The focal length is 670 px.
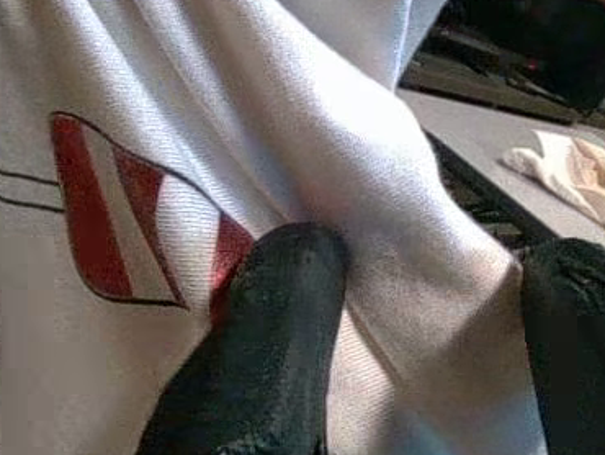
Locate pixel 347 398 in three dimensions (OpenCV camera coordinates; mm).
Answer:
(7, 26, 103)

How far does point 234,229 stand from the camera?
106 millimetres

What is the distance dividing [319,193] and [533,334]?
0.038 m

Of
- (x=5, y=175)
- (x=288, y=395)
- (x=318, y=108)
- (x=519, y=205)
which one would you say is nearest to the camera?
(x=288, y=395)

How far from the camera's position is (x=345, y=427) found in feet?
0.338

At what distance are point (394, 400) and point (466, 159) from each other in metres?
0.666

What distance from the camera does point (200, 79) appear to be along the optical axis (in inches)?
4.07

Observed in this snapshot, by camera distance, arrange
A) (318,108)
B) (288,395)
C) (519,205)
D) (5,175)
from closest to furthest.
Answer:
(288,395)
(318,108)
(5,175)
(519,205)

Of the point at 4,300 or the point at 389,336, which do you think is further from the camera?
the point at 4,300

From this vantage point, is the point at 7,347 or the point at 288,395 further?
the point at 7,347

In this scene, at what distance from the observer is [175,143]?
0.107 metres

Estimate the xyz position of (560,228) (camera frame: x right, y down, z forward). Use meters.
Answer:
(0.271, 0.001, 0.676)

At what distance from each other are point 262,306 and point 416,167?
34mm

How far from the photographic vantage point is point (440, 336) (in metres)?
0.101

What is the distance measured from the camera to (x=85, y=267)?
13.0 centimetres

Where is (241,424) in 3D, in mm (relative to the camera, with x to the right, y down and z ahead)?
(-6, 18, 62)

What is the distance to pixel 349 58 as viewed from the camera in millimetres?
102

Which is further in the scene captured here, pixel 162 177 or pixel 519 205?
pixel 519 205

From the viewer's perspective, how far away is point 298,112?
0.316 ft

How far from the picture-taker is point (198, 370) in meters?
0.069

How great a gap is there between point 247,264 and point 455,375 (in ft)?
0.127

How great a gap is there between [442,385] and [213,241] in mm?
42

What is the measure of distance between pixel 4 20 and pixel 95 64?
21 millimetres
